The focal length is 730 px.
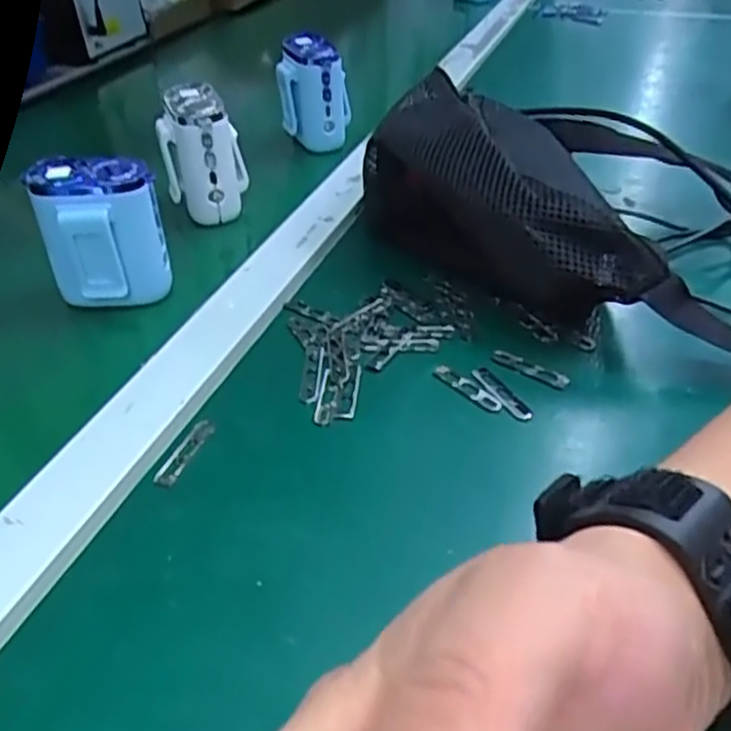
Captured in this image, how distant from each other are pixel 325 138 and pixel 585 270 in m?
0.34

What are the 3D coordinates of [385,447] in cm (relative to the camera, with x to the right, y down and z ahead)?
(1.0, 3.9, 35.0)

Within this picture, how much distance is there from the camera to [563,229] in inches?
15.09

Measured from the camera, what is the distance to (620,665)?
0.12 m

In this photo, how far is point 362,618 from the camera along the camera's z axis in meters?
0.28

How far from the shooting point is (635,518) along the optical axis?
0.573 feet

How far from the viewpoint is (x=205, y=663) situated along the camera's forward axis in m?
0.26

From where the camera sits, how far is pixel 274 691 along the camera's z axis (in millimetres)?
256

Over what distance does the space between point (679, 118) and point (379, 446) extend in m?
0.66

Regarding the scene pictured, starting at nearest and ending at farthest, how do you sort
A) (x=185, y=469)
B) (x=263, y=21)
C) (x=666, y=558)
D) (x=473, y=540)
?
1. (x=666, y=558)
2. (x=473, y=540)
3. (x=185, y=469)
4. (x=263, y=21)

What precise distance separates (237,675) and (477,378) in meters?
0.19

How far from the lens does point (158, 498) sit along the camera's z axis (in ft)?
1.08

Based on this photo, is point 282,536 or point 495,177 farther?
point 495,177

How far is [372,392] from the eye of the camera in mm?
381

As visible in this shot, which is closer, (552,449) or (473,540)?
(473,540)

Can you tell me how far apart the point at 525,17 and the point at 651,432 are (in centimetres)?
87.1

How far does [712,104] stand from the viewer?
0.78 m

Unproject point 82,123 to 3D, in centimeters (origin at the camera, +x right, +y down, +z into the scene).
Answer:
(-33.7, -28.8, 87.3)

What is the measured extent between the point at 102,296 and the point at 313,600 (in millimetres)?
247

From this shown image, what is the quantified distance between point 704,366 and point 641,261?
65mm

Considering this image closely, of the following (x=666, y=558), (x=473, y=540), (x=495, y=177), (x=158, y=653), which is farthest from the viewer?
(x=495, y=177)

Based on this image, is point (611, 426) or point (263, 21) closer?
point (611, 426)

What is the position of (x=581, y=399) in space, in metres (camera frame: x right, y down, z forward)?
(0.111, 0.018, 0.376)
